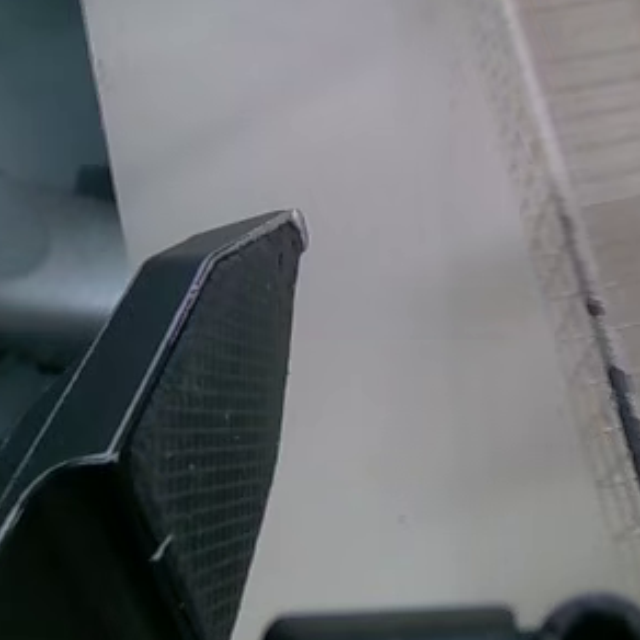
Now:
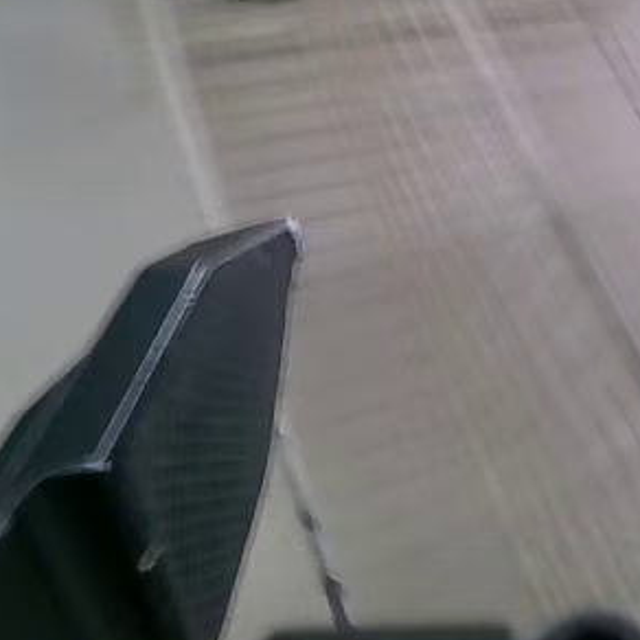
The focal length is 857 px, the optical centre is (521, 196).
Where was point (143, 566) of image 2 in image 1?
on the gripper
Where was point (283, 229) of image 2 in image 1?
on the gripper
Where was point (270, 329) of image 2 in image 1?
on the gripper
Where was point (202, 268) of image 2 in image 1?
on the gripper
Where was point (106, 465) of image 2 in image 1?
on the gripper
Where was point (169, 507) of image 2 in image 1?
on the gripper
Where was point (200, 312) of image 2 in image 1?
on the gripper
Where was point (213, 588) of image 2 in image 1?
on the gripper
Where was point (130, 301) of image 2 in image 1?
on the gripper
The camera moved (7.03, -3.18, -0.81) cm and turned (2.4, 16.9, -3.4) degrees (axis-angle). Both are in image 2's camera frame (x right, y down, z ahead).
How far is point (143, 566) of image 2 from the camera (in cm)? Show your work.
Same point in image 1: it moves with the camera, so can't triangulate
Depth by eye ~ 6.3 cm
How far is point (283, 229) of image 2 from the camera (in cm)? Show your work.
Same point in image 1: it moves with the camera, so can't triangulate
Depth by eye ~ 10.1 cm
